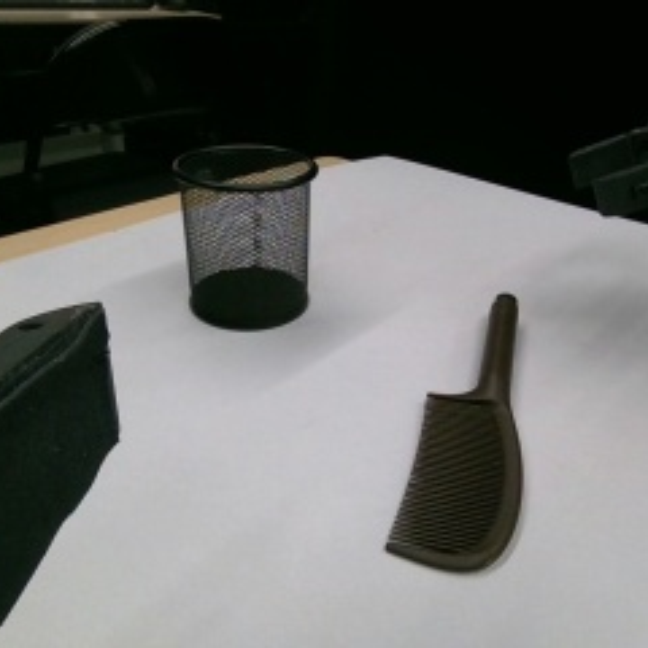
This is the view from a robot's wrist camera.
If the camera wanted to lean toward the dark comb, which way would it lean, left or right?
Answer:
right
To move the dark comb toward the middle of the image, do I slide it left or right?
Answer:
left
